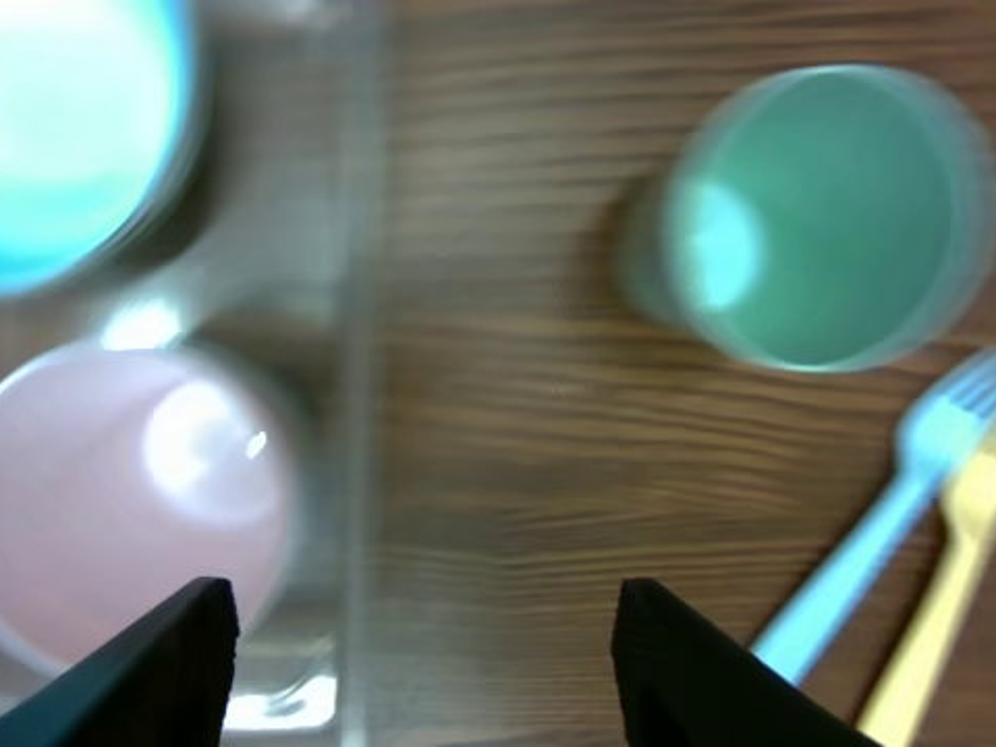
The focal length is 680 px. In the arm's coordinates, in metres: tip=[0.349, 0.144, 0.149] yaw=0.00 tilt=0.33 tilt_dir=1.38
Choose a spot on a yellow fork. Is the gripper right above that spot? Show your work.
Yellow fork: at (980, 490)
Spot straight below the gripper: (387, 420)
Error right in the image ≈ 0.230 m
Error up in the image ≈ -0.028 m
Image right, in the arm's axes = (cos(yaw), sin(yaw)) = (cos(0.00), sin(0.00)) = (1.000, 0.000)
Image up, in the arm's axes = (-sin(yaw), cos(yaw)) = (0.000, 1.000)
Move = error right * image right + error up * image up = 0.230 * (1.000, 0.000) + (-0.028) * (0.000, 1.000) = (0.230, -0.028) m
Target = tip + move = (0.349, 0.144) + (0.230, -0.028) = (0.579, 0.116) m
Distance to move = sqrt(0.230^2 + (-0.028)^2) = 0.232 m
Lined up (within 0.02 m)? 0.232 >= 0.02, so no
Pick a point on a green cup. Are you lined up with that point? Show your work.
Green cup: at (814, 235)
Spot straight below the gripper: (387, 420)
Error right in the image ≈ 0.140 m
Error up in the image ≈ 0.066 m
Image right, in the arm's axes = (cos(yaw), sin(yaw)) = (cos(0.00), sin(0.00)) = (1.000, 0.000)
Image up, in the arm's axes = (-sin(yaw), cos(yaw)) = (0.000, 1.000)
Move = error right * image right + error up * image up = 0.140 * (1.000, 0.000) + 0.066 * (0.000, 1.000) = (0.140, 0.066) m
Target = tip + move = (0.349, 0.144) + (0.140, 0.066) = (0.489, 0.210) m
Distance to move = sqrt(0.140^2 + 0.066^2) = 0.155 m
Lined up (within 0.02 m)? 0.155 >= 0.02, so no
